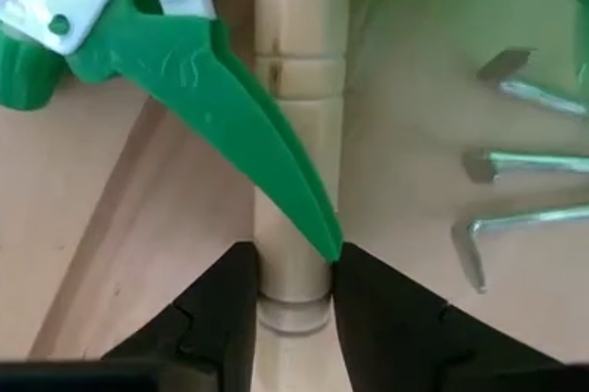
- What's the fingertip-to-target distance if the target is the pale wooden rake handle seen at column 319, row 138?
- About 32 mm from the pale wooden rake handle seen at column 319, row 138.
